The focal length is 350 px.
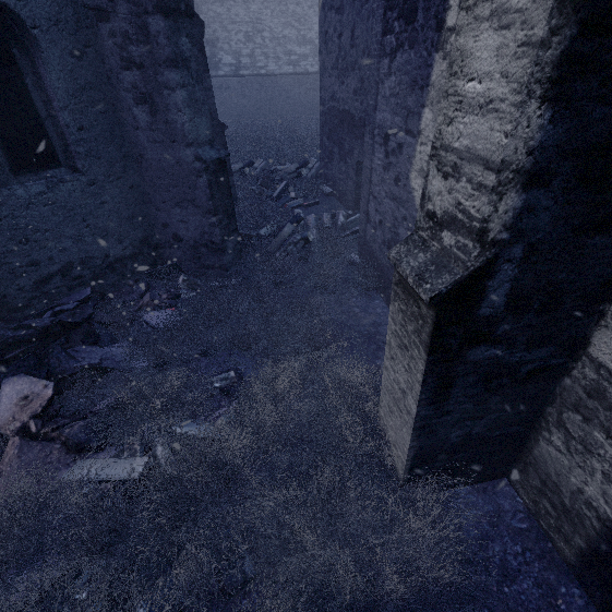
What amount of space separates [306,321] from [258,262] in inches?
72.1

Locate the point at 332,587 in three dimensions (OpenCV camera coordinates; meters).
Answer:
(0.18, 1.90, 2.32)

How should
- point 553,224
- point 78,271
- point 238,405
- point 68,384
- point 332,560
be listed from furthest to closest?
1. point 78,271
2. point 68,384
3. point 238,405
4. point 332,560
5. point 553,224

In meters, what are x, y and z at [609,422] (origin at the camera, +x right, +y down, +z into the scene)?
(1.99, 0.77, 2.27)

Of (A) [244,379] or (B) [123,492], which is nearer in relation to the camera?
(B) [123,492]

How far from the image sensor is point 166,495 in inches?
111

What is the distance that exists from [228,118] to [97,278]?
25853 mm

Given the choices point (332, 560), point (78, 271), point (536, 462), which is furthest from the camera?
point (78, 271)

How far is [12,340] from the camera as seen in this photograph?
4.18m

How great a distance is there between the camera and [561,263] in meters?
1.96

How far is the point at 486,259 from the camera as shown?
6.03 ft

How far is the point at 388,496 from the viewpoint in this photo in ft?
9.61

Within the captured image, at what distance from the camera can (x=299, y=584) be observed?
240 cm

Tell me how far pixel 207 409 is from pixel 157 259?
3.60 meters

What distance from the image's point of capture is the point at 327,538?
2722 mm

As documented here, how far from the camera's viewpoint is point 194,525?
2675 mm

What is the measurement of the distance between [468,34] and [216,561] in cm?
374

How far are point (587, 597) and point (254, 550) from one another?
8.36ft

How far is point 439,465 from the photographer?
2.97 meters

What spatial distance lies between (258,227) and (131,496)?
5899 millimetres

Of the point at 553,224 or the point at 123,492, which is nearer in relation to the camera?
the point at 553,224

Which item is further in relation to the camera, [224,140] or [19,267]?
[224,140]

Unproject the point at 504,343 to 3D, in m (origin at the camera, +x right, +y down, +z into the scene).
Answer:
(1.29, 0.24, 2.25)
